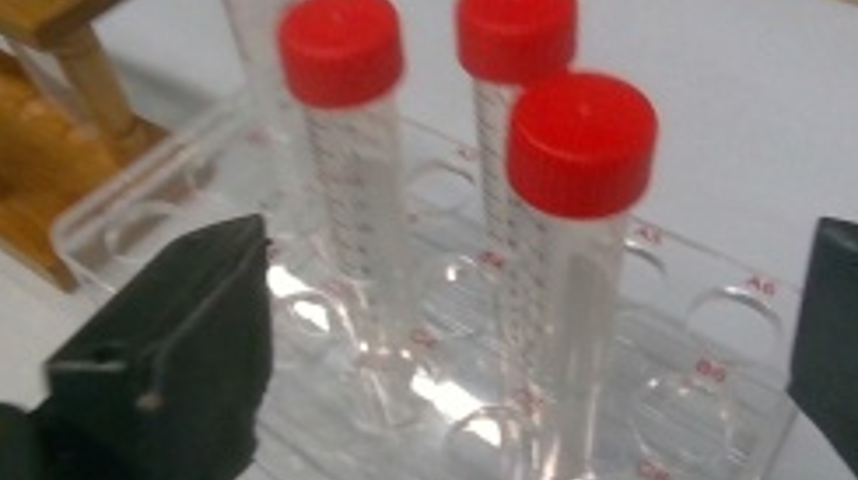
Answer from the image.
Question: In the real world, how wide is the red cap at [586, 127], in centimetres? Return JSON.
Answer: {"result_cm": 1.9}

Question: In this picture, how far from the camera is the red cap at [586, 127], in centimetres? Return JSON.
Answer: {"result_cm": 10.2}

